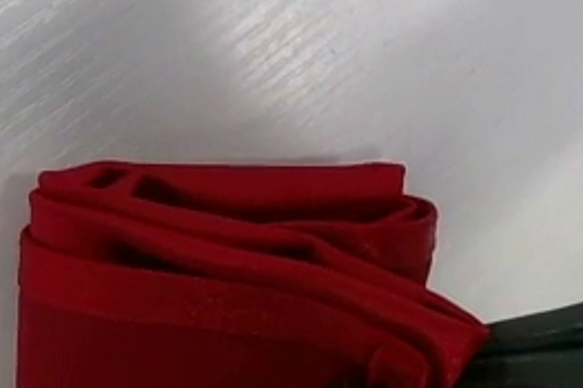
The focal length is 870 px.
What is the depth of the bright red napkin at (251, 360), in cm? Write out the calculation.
Real span ~ 7.4 cm
Edges: (17, 358), (465, 362)
Apparent span = sqrt((465 - 17)**2 + (362 - 358)**2) = 448 px
Depth = focal length * real span / apparent span = 870 * 7.4 / 448 = 14.4 cm
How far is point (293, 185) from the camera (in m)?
0.165
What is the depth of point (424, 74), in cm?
18.8
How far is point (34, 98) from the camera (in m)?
0.142
